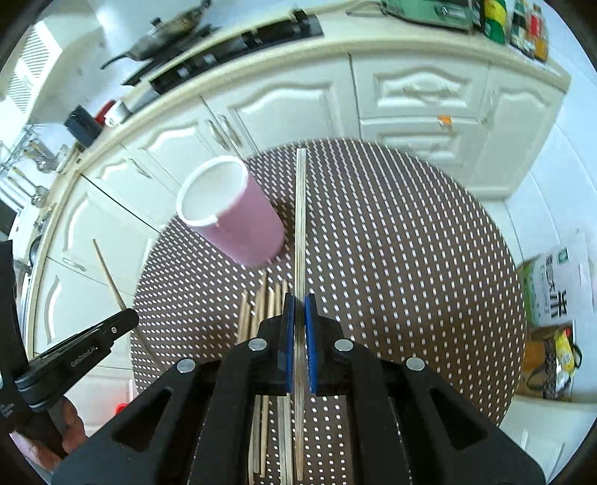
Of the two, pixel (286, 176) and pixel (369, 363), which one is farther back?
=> pixel (286, 176)
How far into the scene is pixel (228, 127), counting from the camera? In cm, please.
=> ~59.9 cm
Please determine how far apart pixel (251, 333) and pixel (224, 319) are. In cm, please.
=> ~4.4 cm
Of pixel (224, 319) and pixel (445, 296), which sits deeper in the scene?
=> pixel (224, 319)
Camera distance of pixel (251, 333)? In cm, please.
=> ~23.5 cm
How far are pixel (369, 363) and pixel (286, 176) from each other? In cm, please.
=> ~29.2 cm
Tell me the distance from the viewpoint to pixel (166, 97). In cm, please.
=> ~48.5 cm
